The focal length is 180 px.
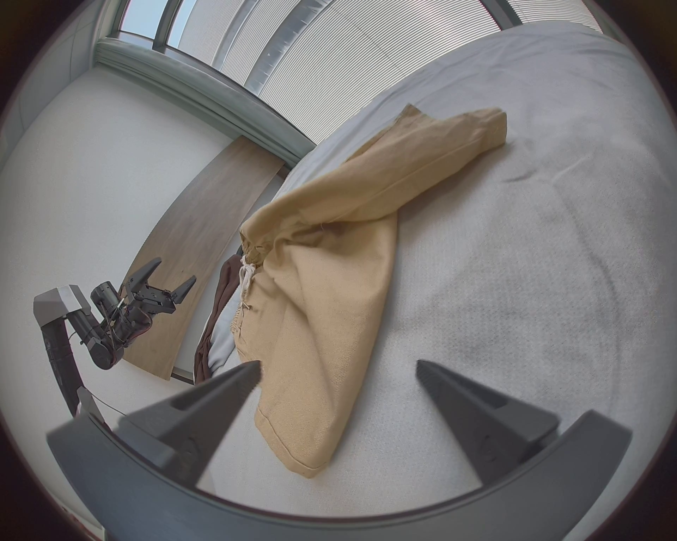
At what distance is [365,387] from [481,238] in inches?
4.43

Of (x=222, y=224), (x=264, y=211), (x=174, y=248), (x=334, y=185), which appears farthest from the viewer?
(x=222, y=224)

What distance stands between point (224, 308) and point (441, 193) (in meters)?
0.484

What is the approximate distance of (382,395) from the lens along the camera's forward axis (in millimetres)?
91

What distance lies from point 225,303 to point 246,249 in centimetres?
15.1

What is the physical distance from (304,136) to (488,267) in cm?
139.3

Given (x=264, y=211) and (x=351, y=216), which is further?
(x=264, y=211)

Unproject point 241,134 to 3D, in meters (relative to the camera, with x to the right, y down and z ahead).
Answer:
(-0.673, -0.954, 0.995)

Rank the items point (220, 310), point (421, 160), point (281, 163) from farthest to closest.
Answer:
point (281, 163) > point (220, 310) > point (421, 160)

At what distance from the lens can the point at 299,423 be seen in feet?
0.352

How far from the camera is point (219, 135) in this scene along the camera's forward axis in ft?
3.270

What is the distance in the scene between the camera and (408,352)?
0.094 m

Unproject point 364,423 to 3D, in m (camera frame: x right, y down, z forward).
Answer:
(0.016, 0.090, 0.088)

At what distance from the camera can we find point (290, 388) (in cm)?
13.6

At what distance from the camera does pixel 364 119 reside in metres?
0.446

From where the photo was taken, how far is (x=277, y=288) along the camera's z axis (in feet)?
0.880

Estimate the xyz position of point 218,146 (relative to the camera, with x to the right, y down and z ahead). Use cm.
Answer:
(-84.8, -87.8, 98.7)

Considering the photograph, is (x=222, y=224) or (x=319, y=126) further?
(x=319, y=126)

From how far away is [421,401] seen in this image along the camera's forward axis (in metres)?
0.074

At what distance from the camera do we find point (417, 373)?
0.269ft

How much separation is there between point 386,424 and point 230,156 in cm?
141.4

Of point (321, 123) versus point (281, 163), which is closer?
point (321, 123)

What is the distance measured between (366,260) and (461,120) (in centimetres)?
13.1
